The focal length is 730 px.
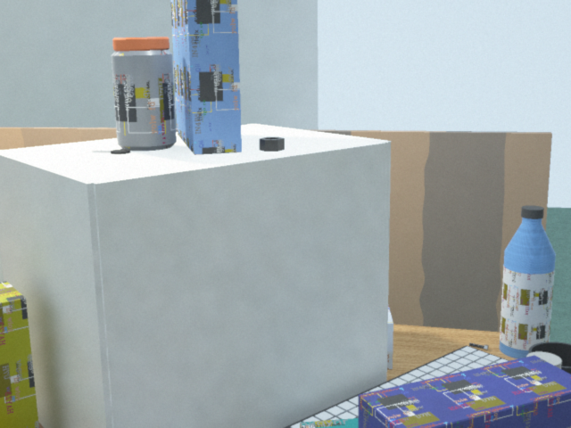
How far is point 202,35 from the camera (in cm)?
79.8

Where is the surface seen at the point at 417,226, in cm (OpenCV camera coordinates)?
(24.3, 2.2, 135.6)

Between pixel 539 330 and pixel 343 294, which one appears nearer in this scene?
pixel 343 294

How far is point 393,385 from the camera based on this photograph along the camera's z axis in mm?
943

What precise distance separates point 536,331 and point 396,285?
0.379 metres

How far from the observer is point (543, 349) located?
83.3 cm

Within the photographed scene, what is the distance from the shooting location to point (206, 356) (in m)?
0.779

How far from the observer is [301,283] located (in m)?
0.847

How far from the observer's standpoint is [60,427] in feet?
2.736

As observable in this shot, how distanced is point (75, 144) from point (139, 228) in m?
0.278

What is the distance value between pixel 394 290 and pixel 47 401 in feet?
2.397

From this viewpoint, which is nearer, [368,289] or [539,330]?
[368,289]

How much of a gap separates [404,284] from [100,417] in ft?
2.554

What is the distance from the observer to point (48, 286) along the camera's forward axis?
79.0 centimetres

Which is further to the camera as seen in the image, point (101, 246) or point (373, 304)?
point (373, 304)

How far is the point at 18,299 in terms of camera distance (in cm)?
75.4

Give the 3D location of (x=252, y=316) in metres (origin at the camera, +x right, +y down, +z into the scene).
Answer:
(-0.037, 0.114, 0.810)
